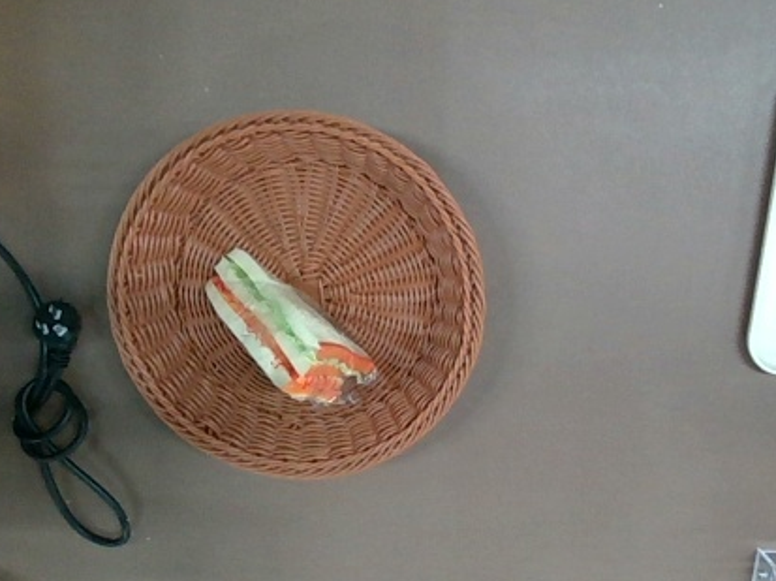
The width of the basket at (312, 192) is 0.29 m.
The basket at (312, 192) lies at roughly 0.59 m from the camera.
